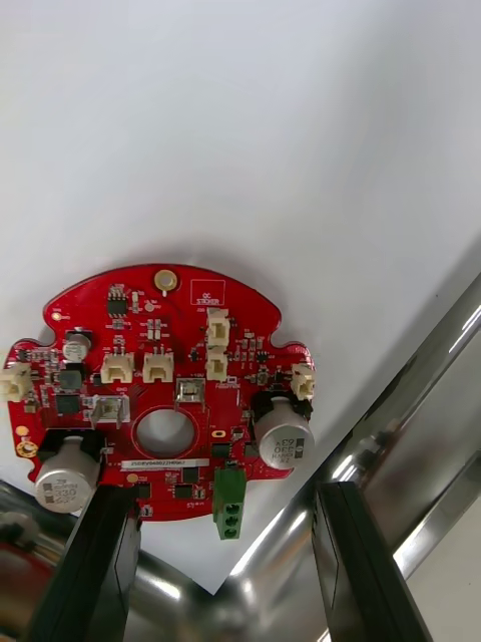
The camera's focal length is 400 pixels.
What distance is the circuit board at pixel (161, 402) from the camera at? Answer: Roughly 11.9 centimetres
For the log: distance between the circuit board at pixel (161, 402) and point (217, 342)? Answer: Roughly 2.9 centimetres
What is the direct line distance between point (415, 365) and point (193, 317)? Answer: Roughly 7.9 centimetres
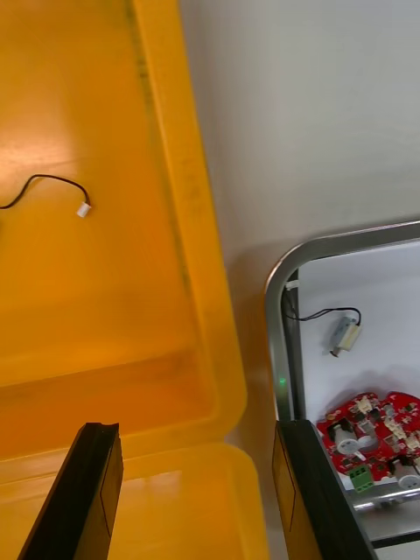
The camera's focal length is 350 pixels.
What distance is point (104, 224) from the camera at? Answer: Roughly 21.1 centimetres
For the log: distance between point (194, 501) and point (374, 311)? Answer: Roughly 20.8 centimetres
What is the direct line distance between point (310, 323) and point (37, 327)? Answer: Roughly 18.5 centimetres
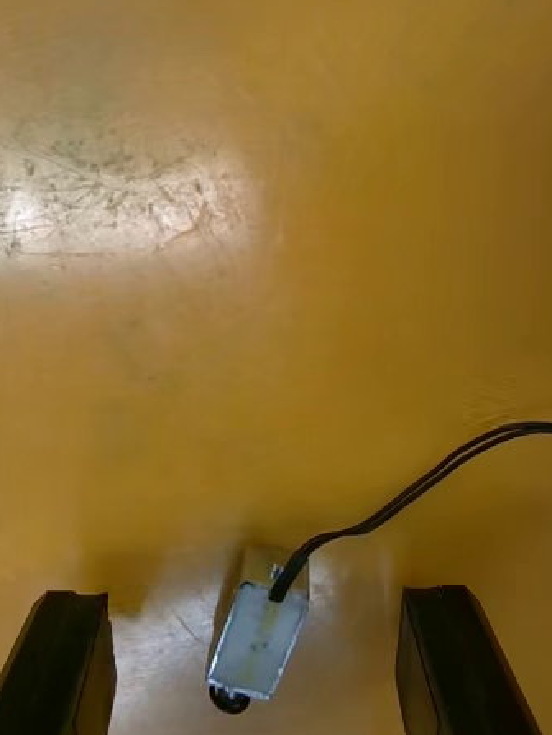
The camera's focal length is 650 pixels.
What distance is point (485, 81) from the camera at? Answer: Roughly 8.7 centimetres
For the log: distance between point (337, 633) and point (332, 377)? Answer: Roughly 4.5 centimetres
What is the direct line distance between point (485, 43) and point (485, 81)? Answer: Roughly 0.5 centimetres
